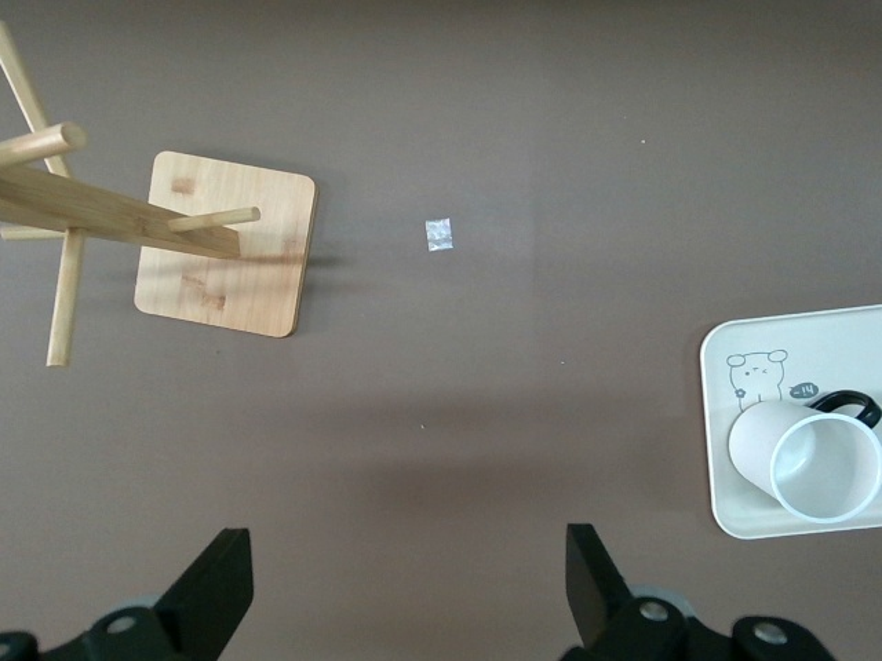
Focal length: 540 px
Getting the TCP in line with the small white scrap at (x=438, y=234) takes 0.1 inches to the right and 5.1 inches up.
Seen from the camera, the small white scrap at (x=438, y=234) lies at a depth of 20.6 inches.
